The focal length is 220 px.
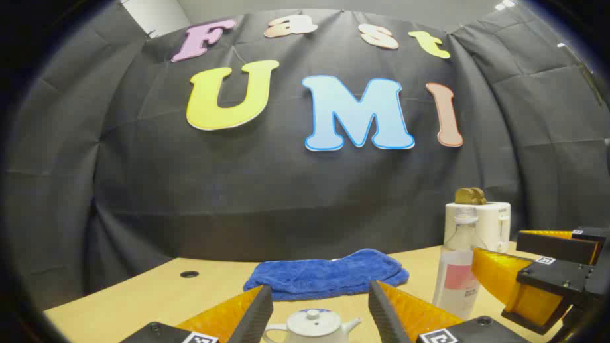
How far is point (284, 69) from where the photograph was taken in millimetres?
773

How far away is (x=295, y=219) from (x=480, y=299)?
0.583 m

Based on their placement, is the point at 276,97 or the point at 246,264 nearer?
the point at 246,264

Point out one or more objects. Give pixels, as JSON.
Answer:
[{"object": "bottle", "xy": [459, 263]}, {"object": "table", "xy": [145, 296]}, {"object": "teapot", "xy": [311, 340]}]

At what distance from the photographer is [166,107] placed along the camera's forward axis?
0.747 m

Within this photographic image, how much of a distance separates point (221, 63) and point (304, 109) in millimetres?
482

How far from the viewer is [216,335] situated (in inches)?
2.44

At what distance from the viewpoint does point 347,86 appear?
75.1 centimetres

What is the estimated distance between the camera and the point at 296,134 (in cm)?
71.1

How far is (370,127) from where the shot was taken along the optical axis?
72.3 cm

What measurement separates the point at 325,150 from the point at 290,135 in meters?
0.132

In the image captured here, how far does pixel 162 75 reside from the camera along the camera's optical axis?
790 millimetres

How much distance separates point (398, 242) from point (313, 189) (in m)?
0.362

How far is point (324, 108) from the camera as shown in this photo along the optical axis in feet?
2.387

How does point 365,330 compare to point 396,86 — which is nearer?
point 365,330

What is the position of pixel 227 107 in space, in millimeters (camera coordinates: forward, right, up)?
(745, -295, 285)

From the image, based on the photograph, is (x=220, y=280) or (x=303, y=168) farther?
(x=303, y=168)

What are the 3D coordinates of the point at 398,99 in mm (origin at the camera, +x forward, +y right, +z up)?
(738, 360, 334)
